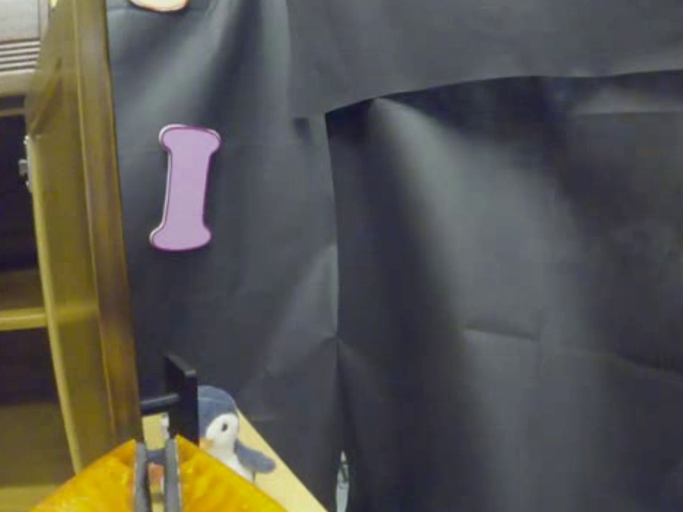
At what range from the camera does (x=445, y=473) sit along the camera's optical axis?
70.3cm

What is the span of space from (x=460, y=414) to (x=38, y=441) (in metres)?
0.637

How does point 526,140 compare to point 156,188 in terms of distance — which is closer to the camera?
point 526,140

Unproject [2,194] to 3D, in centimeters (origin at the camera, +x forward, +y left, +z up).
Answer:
(55.3, 49.1, 11.0)

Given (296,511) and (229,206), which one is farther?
(229,206)

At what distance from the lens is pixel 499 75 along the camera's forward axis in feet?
1.981

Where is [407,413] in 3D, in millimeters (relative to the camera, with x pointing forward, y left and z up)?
(829, -144, -320)

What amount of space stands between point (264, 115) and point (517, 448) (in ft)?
3.129

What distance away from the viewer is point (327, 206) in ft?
3.741

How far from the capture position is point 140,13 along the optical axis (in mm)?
906

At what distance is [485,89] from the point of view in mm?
641

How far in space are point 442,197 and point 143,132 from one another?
2.174 ft

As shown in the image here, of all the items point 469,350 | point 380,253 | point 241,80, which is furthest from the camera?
point 241,80

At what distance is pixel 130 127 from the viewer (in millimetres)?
920

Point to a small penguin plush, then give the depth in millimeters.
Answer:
[221, 435], 514 millimeters

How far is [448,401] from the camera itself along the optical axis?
0.710m

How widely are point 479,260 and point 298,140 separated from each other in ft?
2.107

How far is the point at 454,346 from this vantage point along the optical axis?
0.694m
